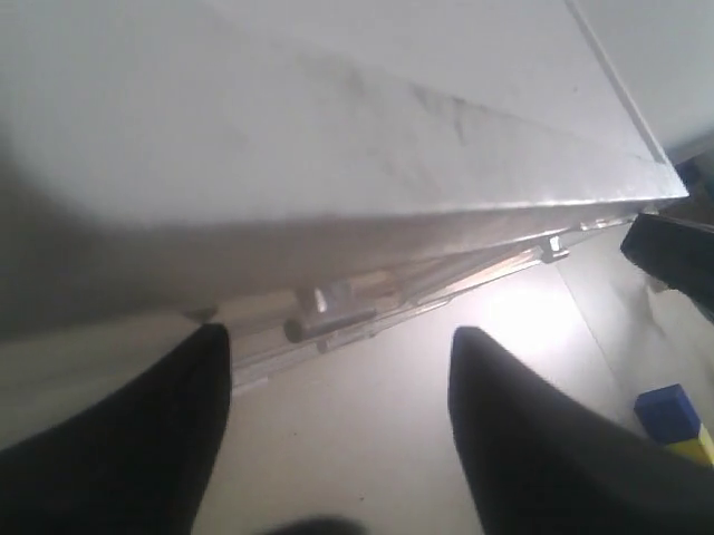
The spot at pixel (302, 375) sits 36.3 centimetres from the camera.
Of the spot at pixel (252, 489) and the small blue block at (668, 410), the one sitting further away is the small blue block at (668, 410).
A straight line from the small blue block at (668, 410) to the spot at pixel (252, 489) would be 69.5 centimetres long.
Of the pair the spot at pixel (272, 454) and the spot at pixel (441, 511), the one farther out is the spot at pixel (441, 511).
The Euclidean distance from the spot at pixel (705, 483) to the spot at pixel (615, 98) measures 29.0 centimetres.
